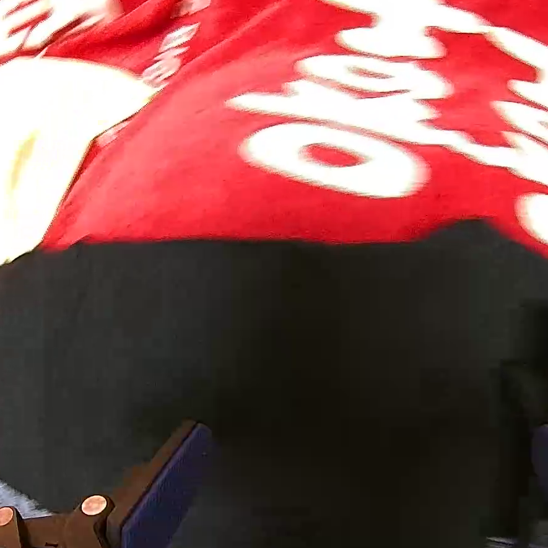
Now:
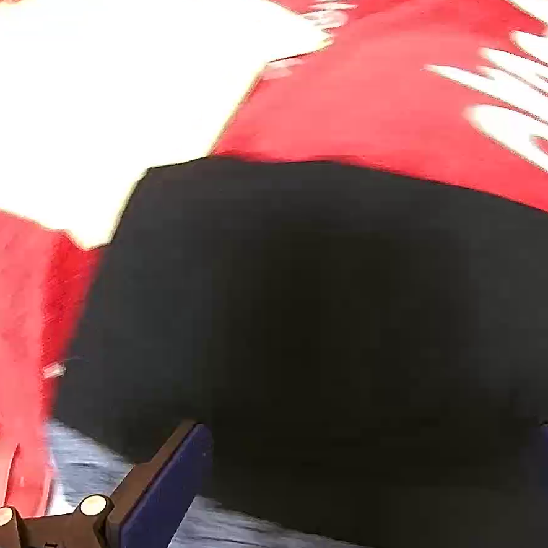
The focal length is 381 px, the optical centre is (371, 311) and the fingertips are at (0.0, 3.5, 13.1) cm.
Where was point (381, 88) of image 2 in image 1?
[175, 141]
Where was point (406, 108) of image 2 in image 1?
[189, 156]
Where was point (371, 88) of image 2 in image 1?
[168, 142]
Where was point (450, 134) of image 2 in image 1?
[213, 174]
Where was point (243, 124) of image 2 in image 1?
[67, 205]
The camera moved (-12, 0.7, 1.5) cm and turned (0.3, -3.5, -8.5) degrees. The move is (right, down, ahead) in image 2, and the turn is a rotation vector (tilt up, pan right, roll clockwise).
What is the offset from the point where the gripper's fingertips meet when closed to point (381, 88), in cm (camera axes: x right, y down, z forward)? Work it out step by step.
Match in image 1: (175, 141)
Lens distortion: too large to triangulate
Depth ≈ 22.9 cm
Right of the camera ≈ 0.7 cm
Down from the camera ≈ -15.3 cm
Offset = (right, down, depth) − fingertips = (0.7, -15.3, 22.9) − (0.0, 3.5, 13.1) = (0.7, -18.8, 9.8) cm
Between the fingers? no
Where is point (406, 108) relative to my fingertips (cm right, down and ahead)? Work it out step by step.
Match in image 1: (189, 156)
Lens distortion: too large to triangulate
Depth ≈ 21.9 cm
Right of the camera ≈ 2.2 cm
Down from the camera ≈ -13.1 cm
Offset = (right, down, depth) − fingertips = (2.2, -13.1, 21.9) − (0.0, 3.5, 13.1) = (2.2, -16.6, 8.8) cm
Between the fingers? no
